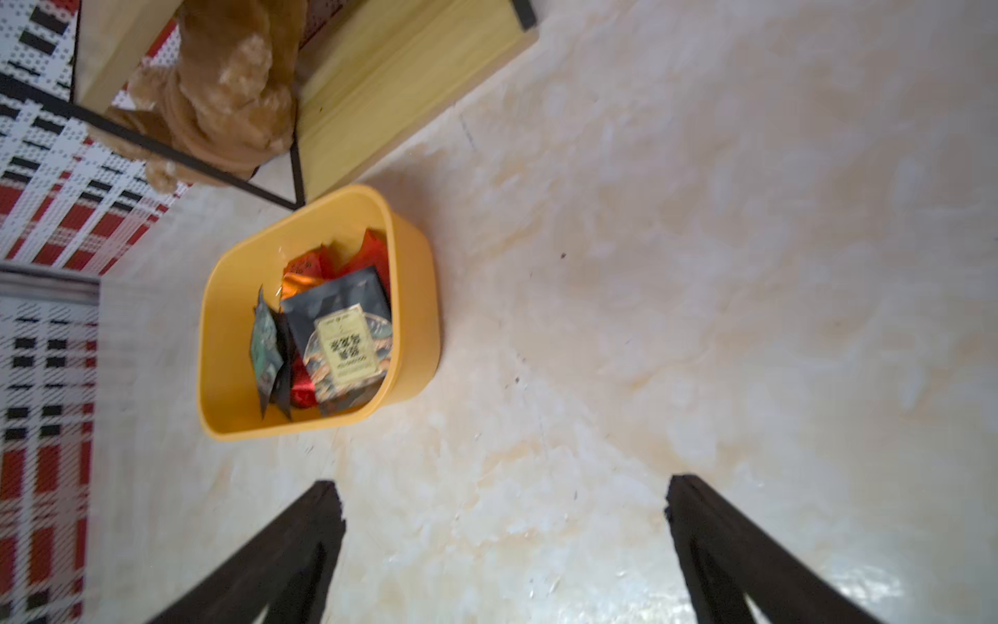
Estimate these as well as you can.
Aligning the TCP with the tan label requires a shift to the left.
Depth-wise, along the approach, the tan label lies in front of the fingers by 17.2 centimeters.
